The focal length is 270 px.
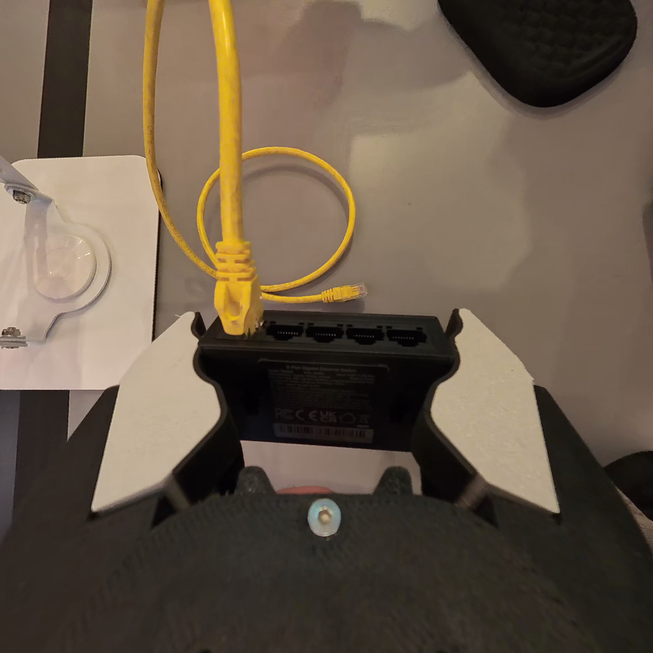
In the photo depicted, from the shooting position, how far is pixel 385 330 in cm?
9.7

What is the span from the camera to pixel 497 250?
25.2 centimetres

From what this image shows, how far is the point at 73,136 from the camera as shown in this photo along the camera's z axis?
279 millimetres

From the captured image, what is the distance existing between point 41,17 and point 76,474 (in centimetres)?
49.9

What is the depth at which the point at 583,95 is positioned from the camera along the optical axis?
261mm

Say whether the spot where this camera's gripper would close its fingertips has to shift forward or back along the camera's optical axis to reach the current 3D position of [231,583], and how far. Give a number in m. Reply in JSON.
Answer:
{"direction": "back", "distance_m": 0.101}

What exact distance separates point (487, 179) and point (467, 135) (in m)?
0.047

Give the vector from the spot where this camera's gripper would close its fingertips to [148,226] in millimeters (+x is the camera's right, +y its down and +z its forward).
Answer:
(-171, -86, 121)

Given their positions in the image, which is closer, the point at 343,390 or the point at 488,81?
the point at 343,390

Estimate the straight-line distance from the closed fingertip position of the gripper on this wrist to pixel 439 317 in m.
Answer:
0.148

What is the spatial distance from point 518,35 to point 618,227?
0.643 feet

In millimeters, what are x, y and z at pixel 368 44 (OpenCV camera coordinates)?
(42, -283, 275)

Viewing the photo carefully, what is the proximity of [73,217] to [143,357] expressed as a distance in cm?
28.1

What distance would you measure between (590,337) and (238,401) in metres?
0.300

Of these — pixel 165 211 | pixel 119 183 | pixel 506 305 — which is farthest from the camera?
pixel 119 183

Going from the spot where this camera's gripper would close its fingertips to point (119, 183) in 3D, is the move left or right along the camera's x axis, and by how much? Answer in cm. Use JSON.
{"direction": "left", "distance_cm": 20.3}

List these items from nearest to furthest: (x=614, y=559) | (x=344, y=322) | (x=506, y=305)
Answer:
(x=614, y=559)
(x=344, y=322)
(x=506, y=305)

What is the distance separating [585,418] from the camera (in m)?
0.236

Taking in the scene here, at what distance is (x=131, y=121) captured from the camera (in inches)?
10.95

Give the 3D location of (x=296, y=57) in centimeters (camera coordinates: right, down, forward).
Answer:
(-3.0, -27.2, 27.7)

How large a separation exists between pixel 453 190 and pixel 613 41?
0.187 meters

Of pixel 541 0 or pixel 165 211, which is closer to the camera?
pixel 165 211

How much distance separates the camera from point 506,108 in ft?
0.864

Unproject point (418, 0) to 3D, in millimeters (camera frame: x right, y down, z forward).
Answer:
(93, -329, 277)

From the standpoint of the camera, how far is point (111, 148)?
0.907 ft

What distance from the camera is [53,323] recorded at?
25.8 centimetres

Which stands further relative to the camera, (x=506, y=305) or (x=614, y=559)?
(x=506, y=305)
